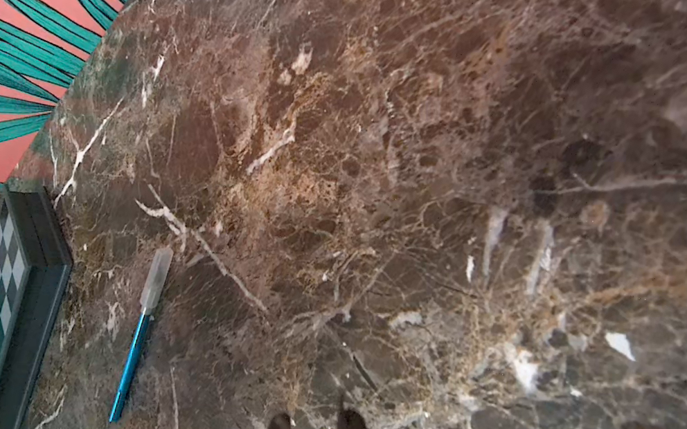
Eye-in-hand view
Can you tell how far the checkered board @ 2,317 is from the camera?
roughly 45.4 centimeters
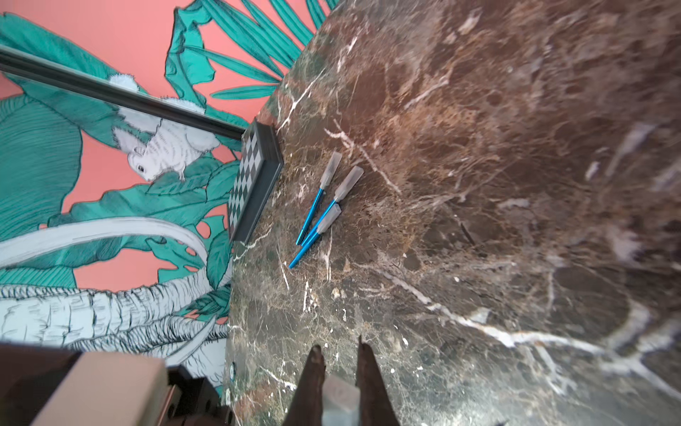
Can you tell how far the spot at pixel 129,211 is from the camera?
roughly 59.2 centimeters
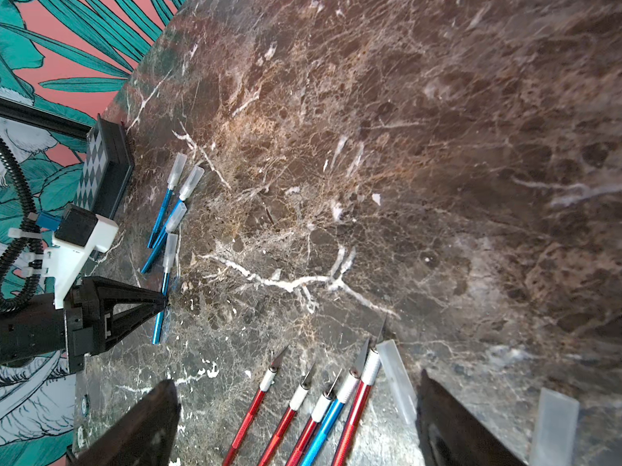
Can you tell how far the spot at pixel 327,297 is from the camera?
roughly 19.8 centimeters
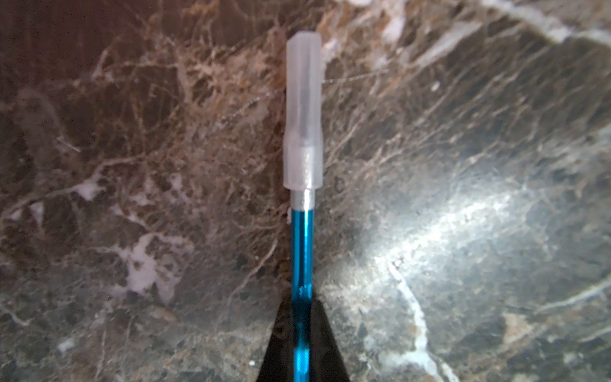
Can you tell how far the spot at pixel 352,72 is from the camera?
roughly 7.3 centimeters
